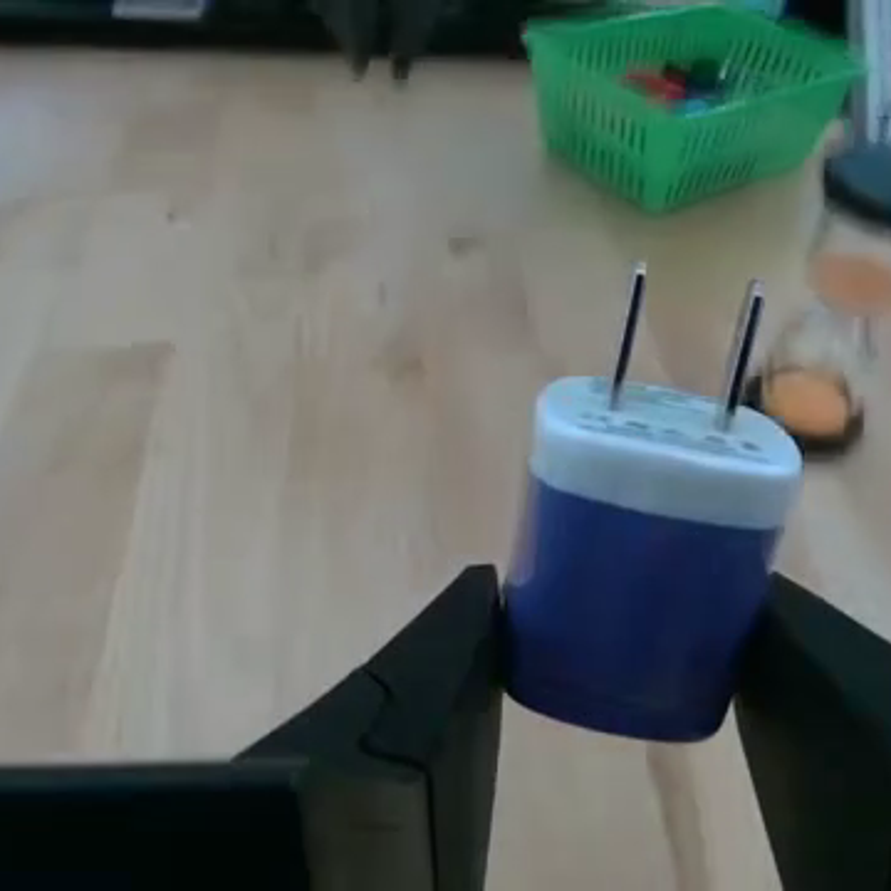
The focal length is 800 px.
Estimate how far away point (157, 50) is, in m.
0.48
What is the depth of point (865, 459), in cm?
28.9
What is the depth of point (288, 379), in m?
0.29
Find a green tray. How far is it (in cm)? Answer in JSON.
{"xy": [667, 157], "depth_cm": 36.5}
